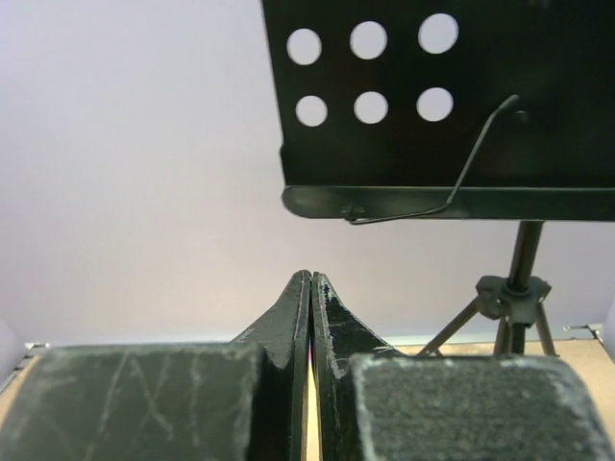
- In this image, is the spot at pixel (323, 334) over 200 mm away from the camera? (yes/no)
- No
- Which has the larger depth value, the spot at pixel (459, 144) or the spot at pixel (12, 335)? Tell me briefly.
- The spot at pixel (12, 335) is farther.
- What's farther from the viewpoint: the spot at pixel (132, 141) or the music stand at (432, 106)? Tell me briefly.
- the spot at pixel (132, 141)
